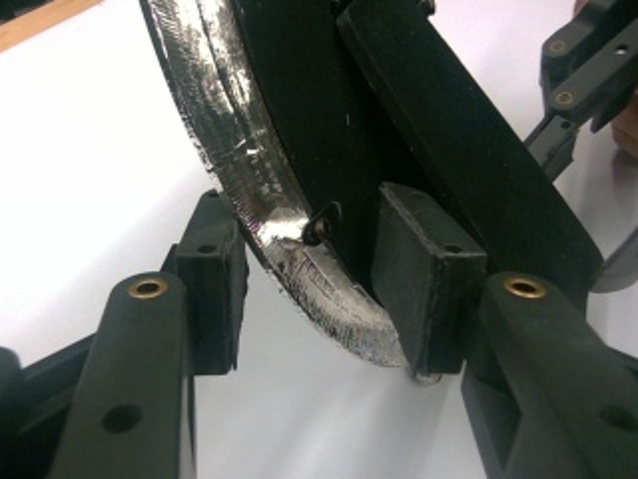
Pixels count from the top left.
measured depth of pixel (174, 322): 6 centimeters.
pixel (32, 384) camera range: 6 centimeters.
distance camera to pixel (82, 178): 23 centimeters.
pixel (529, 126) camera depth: 27 centimeters.
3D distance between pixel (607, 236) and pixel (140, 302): 21 centimeters.
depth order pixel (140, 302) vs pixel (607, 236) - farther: Pixel (607, 236).
